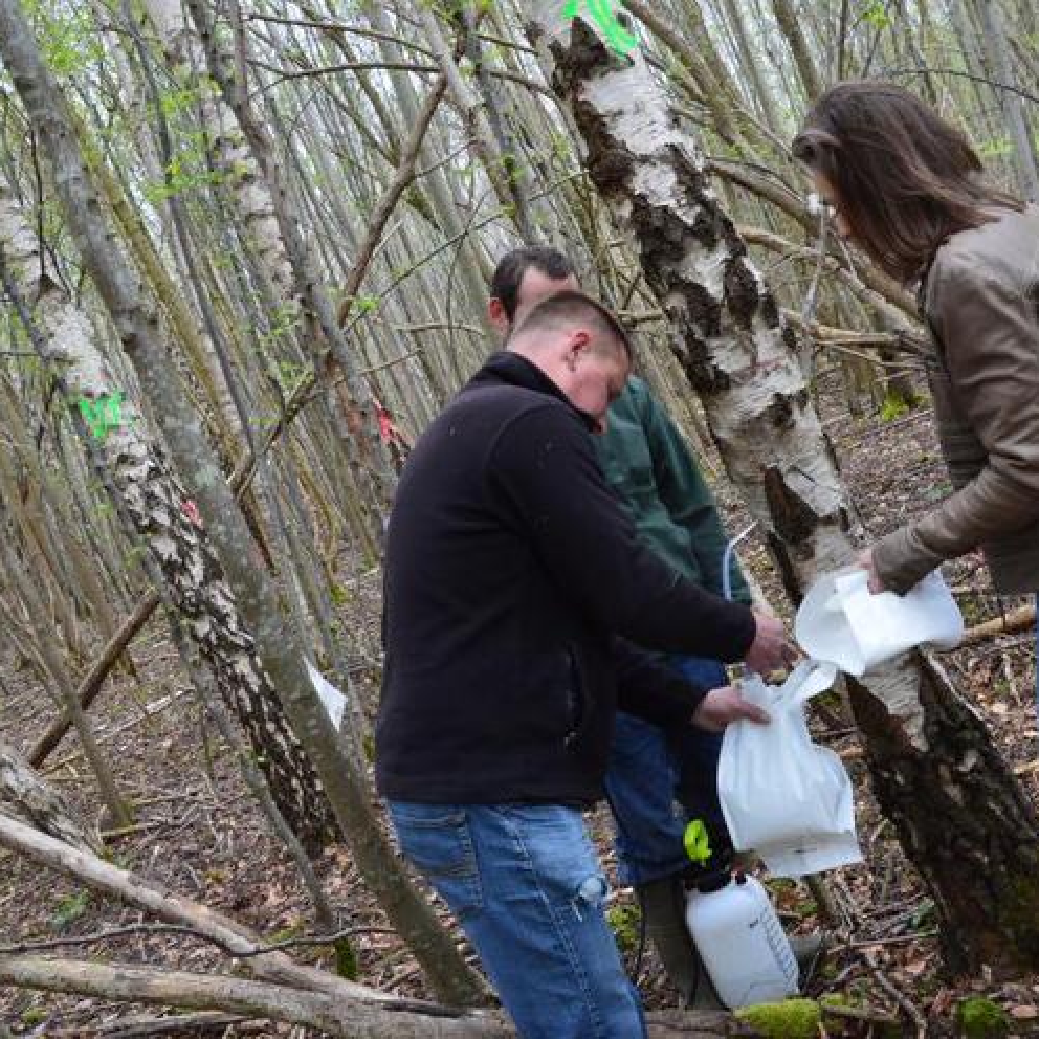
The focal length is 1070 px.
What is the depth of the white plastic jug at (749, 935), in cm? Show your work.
Endpoints: (724, 883), (775, 1002)
Physical size ≈ 30.6 cm
Size in the image = √((775 - 724)² + (1002 - 883)²) = 129 px
Distance = focal length · physical size / size in the image = 1070 · 30.6 / 129 = 253.8 cm
